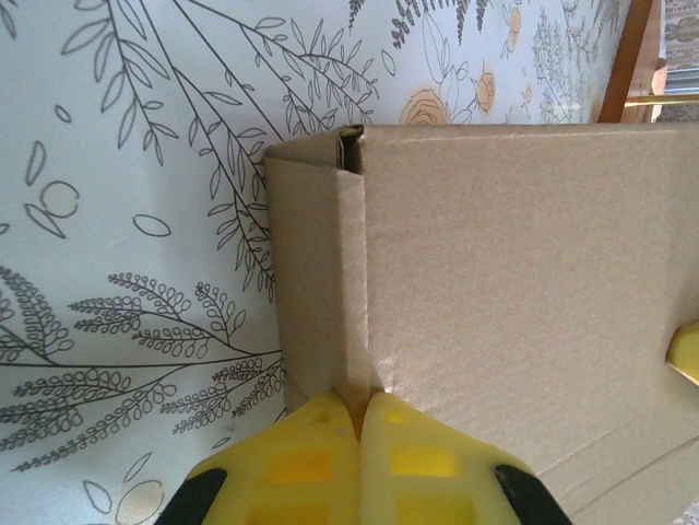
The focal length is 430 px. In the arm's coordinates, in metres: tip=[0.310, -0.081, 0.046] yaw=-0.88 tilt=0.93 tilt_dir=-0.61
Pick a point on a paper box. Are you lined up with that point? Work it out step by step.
Paper box: pixel (498, 276)
Where the gripper would land if lowered vertically: (294, 389)
Gap right in the picture: about 0.037 m
Gap up in the picture: about 0.027 m
Picture right, in the arm's axes = (cos(yaw), sin(yaw)) = (cos(-0.88), sin(-0.88)) = (0.637, -0.771)
Picture up, in the arm's axes = (-sin(yaw), cos(yaw)) = (0.771, 0.637)
Move = gap right * picture right + gap up * picture up = 0.037 * (0.637, -0.771) + 0.027 * (0.771, 0.637) = (0.044, -0.011) m
Target = tip + move = (0.310, -0.081) + (0.044, -0.011) = (0.354, -0.092) m
Distance to move = sqrt(0.044^2 + (-0.011)^2) = 0.045 m
Lined up (within 0.02 m)? 0.045 >= 0.02, so no
